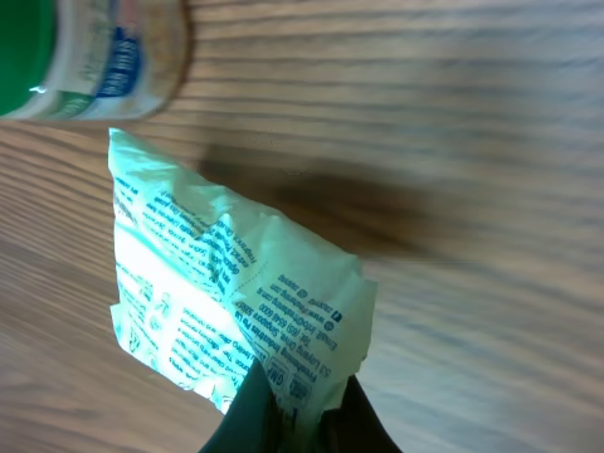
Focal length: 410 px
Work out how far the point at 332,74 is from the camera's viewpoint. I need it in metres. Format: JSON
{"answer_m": 0.148}
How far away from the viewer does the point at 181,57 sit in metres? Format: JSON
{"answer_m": 0.167}
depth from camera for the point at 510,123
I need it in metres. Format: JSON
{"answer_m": 0.129}
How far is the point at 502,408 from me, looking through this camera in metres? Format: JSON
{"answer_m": 0.152}
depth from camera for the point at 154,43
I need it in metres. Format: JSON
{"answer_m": 0.150}
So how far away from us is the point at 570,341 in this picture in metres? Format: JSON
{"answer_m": 0.137}
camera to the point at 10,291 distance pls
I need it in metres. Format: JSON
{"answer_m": 0.252}
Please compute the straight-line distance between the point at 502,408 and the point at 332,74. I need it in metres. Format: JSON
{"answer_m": 0.140}
